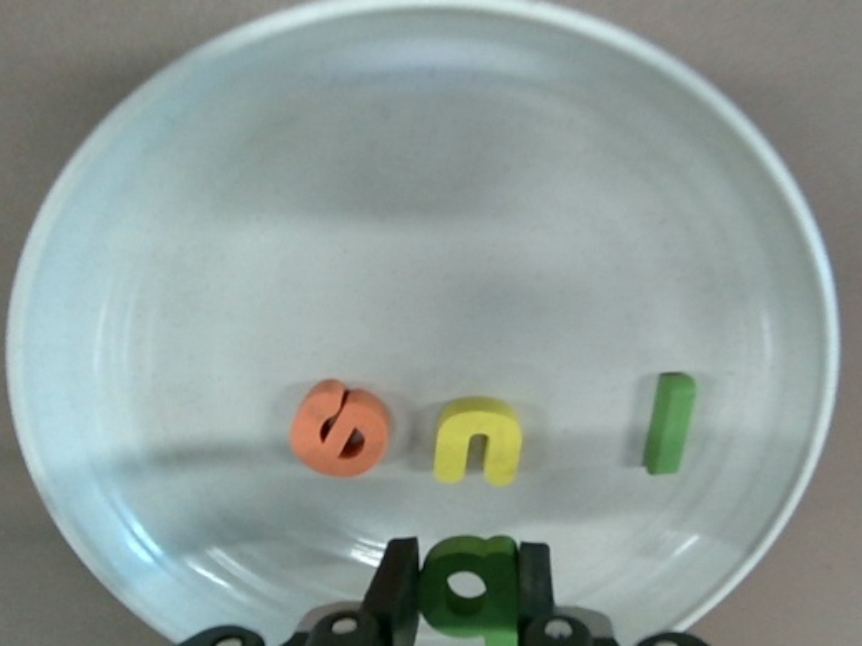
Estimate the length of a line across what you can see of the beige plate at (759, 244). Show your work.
True span ≈ 18.6 cm
Edge pixels: (8, 318), (835, 314)
Apparent span = √((835 − 8)² + (318 − 314)²) = 827 px
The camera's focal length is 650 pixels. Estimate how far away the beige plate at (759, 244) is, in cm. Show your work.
Depth = focal length × true span / apparent span = 650 × 18.6 / 827 = 14.6 cm
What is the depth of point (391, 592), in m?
0.134
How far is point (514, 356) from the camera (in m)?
0.178
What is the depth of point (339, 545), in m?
0.196
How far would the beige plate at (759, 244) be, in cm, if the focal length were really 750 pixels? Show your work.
Depth = focal length × true span / apparent span = 750 × 18.6 / 827 = 16.9 cm
